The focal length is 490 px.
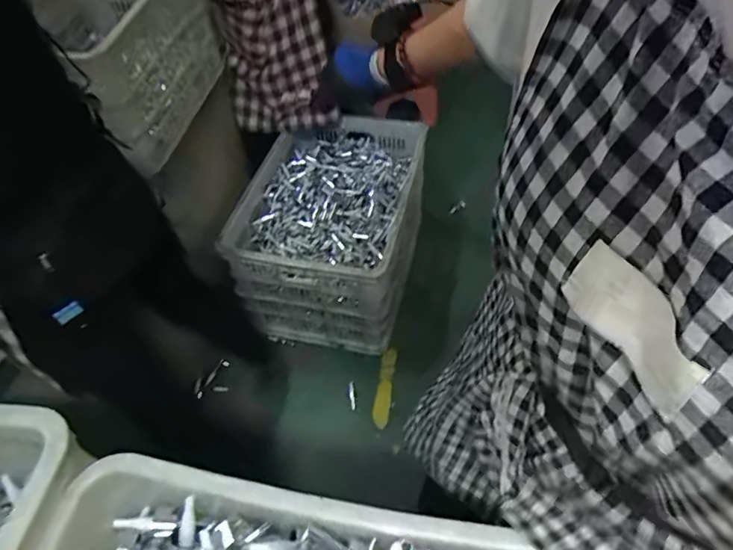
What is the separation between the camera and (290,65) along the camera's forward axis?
152.1 centimetres

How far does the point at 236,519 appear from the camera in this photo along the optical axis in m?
0.43

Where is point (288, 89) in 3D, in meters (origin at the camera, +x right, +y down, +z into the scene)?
(-0.252, -0.600, 1.602)

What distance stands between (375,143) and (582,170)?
5.225 ft

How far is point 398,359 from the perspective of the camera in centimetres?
157.5

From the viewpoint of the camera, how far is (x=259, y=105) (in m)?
1.65

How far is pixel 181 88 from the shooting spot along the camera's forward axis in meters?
1.32

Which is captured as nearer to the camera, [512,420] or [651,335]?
[651,335]

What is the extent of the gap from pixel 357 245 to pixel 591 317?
125.3 centimetres

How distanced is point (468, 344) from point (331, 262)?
873mm

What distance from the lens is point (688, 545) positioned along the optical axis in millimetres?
290

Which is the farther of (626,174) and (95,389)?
(95,389)

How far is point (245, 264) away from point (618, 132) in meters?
1.26

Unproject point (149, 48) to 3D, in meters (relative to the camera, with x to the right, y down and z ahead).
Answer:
(-0.493, -0.515, 1.125)

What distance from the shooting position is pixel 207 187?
1469 millimetres

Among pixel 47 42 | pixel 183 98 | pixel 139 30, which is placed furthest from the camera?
pixel 183 98

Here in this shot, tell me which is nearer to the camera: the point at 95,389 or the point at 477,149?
the point at 95,389

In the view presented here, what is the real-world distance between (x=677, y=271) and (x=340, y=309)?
4.257ft

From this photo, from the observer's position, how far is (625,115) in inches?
7.28

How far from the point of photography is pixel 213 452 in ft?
4.43

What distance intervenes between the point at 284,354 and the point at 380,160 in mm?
720

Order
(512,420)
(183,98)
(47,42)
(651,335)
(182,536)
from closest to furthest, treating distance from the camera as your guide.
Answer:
(651,335)
(512,420)
(182,536)
(47,42)
(183,98)

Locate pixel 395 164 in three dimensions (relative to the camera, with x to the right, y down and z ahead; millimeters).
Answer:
(99, -371, 1668)
